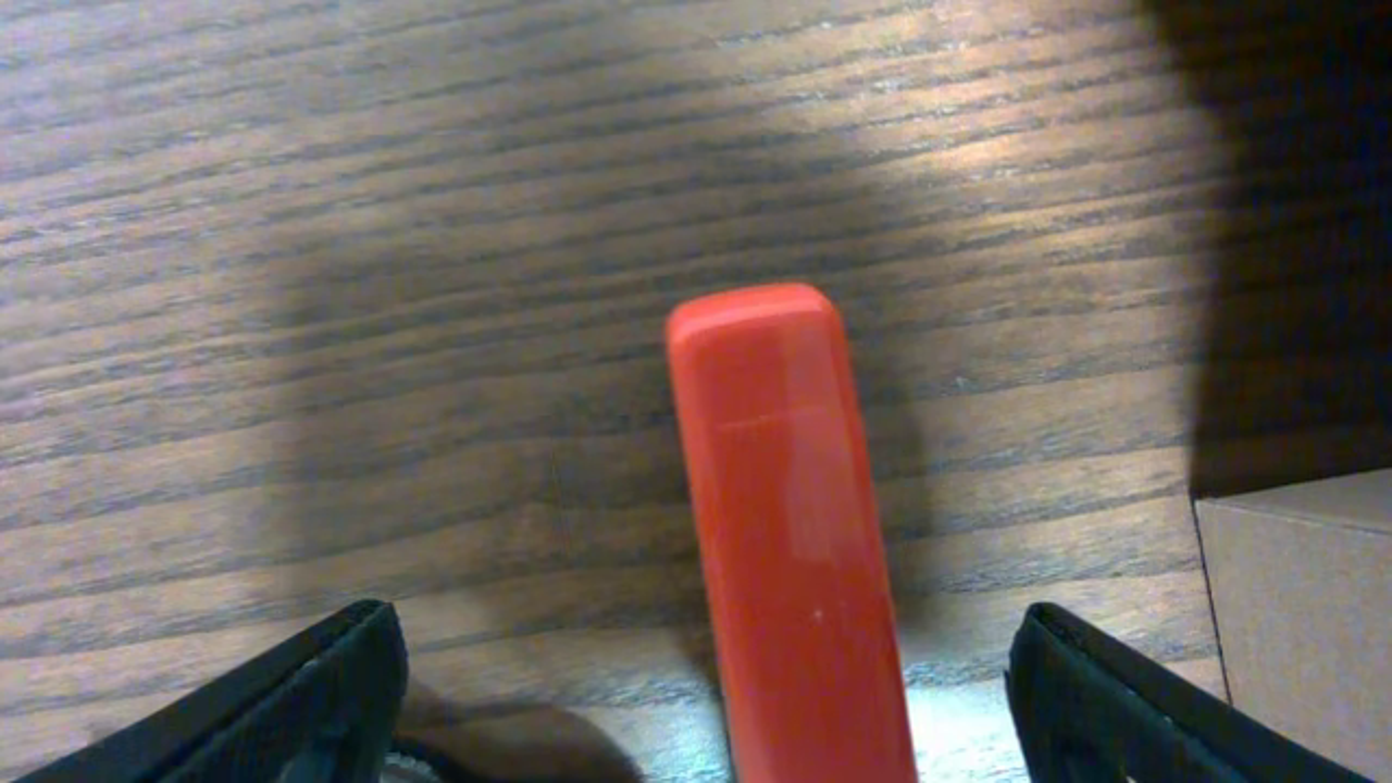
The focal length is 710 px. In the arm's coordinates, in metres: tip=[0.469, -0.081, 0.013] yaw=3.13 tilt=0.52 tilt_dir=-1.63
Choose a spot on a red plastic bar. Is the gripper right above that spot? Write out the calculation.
Red plastic bar: at (786, 523)
Where the gripper would land: (696, 642)
Offset right in the picture ≈ 0.009 m
Offset up in the picture ≈ 0.019 m
Picture right, in the arm's axes = (cos(yaw), sin(yaw)) = (cos(3.13), sin(3.13)) = (-1.000, 0.012)
Picture up, in the arm's axes = (-sin(yaw), cos(yaw)) = (-0.012, -1.000)
Move = offset right × picture right + offset up × picture up = 0.009 × (-1.000, 0.012) + 0.019 × (-0.012, -1.000) = (-0.009, -0.019) m
New position = tip + move = (0.469, -0.081) + (-0.009, -0.019) = (0.460, -0.100) m
Length of the move = √((-0.009)² + (-0.019)²) = 0.021 m
Lined up (within 0.02 m)? 0.021 ≥ 0.02, so no
